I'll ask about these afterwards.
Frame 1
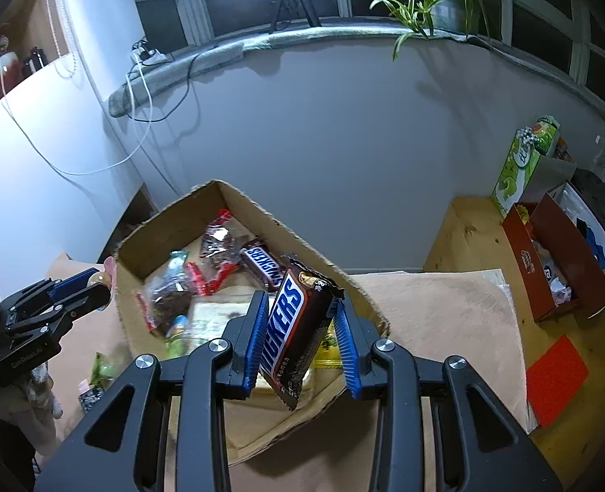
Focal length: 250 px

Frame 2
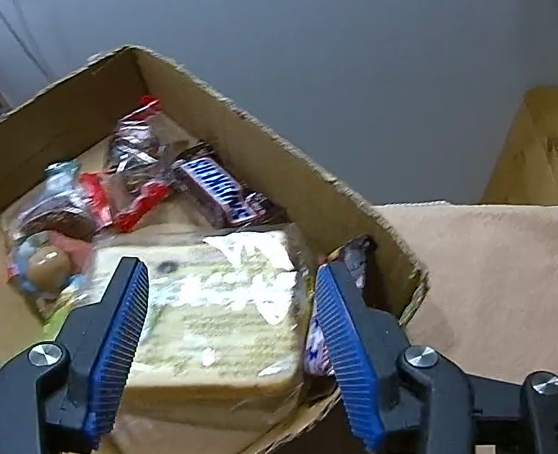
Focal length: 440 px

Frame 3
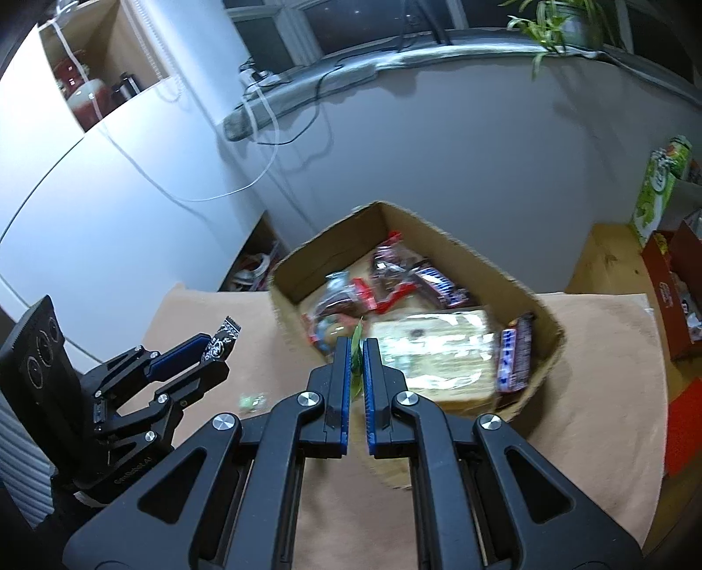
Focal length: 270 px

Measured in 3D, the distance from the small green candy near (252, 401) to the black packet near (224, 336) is 14.7cm.
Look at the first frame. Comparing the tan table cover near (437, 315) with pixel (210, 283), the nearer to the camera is the tan table cover near (437, 315).
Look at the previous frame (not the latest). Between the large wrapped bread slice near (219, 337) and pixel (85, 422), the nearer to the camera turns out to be pixel (85, 422).
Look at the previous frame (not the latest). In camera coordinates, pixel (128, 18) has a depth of 57.8cm.
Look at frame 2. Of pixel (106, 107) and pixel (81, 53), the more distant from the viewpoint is pixel (81, 53).
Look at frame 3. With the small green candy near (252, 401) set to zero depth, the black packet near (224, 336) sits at -10.3cm.
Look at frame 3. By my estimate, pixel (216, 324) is 36.9cm from the camera.
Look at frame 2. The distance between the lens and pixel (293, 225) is 23.4cm.
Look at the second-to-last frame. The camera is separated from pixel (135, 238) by 22.1cm.
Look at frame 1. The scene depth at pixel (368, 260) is 88.8cm.
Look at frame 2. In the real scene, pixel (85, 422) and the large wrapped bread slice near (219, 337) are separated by 12.7cm, point to point.
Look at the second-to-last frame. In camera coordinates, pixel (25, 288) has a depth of 23.3cm.
